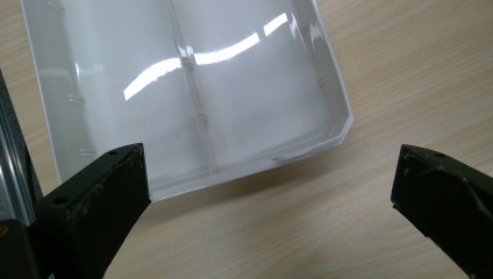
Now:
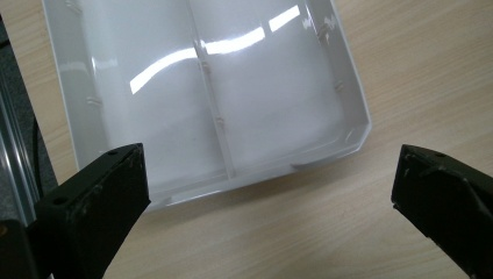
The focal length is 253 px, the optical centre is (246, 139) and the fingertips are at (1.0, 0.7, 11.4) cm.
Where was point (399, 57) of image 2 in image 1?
[381, 51]
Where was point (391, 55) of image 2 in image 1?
[373, 49]
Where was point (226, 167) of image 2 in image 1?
[207, 164]
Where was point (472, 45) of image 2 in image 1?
[453, 39]
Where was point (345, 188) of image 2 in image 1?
[330, 184]
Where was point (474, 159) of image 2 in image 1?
[458, 152]
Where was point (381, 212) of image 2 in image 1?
[367, 207]
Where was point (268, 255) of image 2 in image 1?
[253, 253]
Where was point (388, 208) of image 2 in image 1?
[374, 203]
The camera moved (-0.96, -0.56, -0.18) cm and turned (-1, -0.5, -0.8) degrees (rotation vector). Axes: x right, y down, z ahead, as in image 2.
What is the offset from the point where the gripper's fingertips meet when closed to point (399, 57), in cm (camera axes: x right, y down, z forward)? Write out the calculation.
Same point in image 1: (381, 51)
Lens distortion: small
With the camera's turn undone = (381, 51) rotated by (1, 0.5, 0.8) degrees = (386, 48)
Parallax in x = 386 - 399 = -13 px
Pixels from centre = 386 - 246 = 140 px
Depth = (focal length * move right - pixels from centre * move ahead) / parallax = (253 * (-0.96) - 140 * (-0.18)) / (-13) = (-242.88 - (-25.2)) / (-13) = -217.68 / (-13) = 16.7 cm
Right of the camera = (x - centre x) * depth / focal length = (399 - 246) * 16.7 / 253 = 10.1 cm
Down from the camera = (y - centre y) * depth / focal length = (57 - 139) * 16.7 / 253 = -5.4 cm
Offset = (right, down, depth) - fingertips = (10.1, -5.4, 16.7) - (1.0, 0.7, 11.4) = (9.1, -6.1, 5.3) cm
Between the fingers? no
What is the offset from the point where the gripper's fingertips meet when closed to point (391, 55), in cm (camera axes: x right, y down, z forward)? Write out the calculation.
Same point in image 1: (373, 49)
Lens distortion: small
With the camera's turn undone = (373, 49) rotated by (1, 0.5, 0.8) degrees = (378, 45)
Parallax in x = 378 - 391 = -13 px
Pixels from centre = 378 - 246 = 132 px
Depth = (focal length * move right - pixels from centre * move ahead) / parallax = (253 * (-0.96) - 132 * (-0.18)) / (-13) = (-242.88 - (-23.76)) / (-13) = -219.12 / (-13) = 16.9 cm
Right of the camera = (x - centre x) * depth / focal length = (391 - 246) * 16.9 / 253 = 9.7 cm
Down from the camera = (y - centre y) * depth / focal length = (55 - 139) * 16.9 / 253 = -5.6 cm
Offset = (right, down, depth) - fingertips = (9.7, -5.6, 16.9) - (1.0, 0.7, 11.4) = (8.7, -6.3, 5.5) cm
Between the fingers? no
